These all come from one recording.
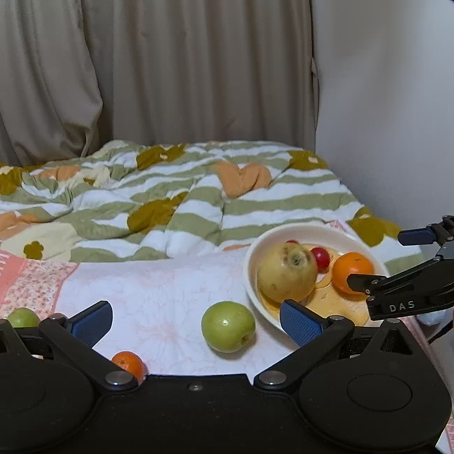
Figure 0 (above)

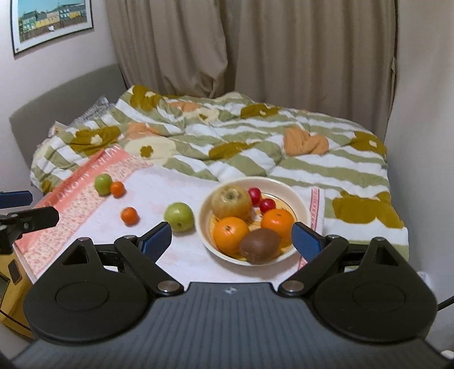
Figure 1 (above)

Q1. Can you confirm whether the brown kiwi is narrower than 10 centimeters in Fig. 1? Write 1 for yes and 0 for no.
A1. 1

